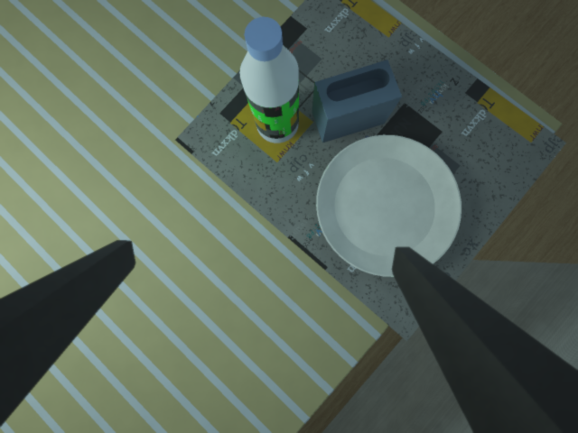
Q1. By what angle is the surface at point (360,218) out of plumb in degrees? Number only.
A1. 90

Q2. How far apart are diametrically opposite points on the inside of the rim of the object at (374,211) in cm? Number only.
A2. 17.2

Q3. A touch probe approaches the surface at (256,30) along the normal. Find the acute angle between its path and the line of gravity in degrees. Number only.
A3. 0

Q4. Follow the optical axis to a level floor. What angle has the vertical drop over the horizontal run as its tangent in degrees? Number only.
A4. 83

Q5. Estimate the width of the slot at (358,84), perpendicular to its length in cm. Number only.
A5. 2.3

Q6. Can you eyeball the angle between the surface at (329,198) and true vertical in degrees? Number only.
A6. 58

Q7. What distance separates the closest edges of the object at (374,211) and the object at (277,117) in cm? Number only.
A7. 6.3

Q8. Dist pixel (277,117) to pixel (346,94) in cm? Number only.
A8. 9.1

